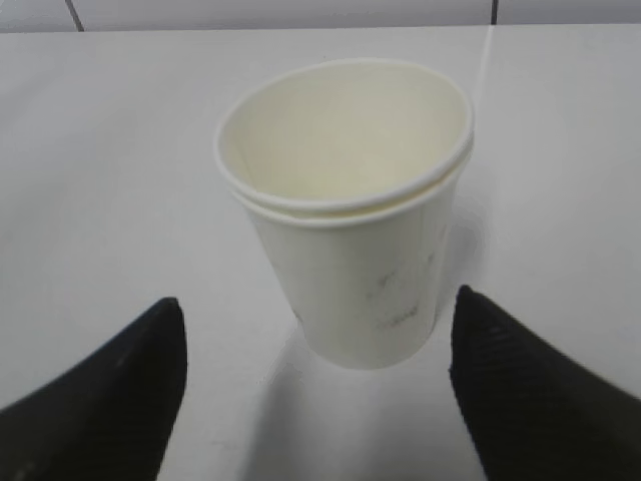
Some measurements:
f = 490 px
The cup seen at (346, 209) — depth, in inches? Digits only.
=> 4.6
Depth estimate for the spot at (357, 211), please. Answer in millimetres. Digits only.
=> 118
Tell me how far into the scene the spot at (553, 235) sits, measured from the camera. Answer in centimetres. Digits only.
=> 21.0
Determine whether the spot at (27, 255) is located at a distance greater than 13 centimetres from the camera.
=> Yep.
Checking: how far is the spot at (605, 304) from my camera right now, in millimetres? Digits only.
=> 182
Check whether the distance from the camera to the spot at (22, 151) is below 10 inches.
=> Nope.
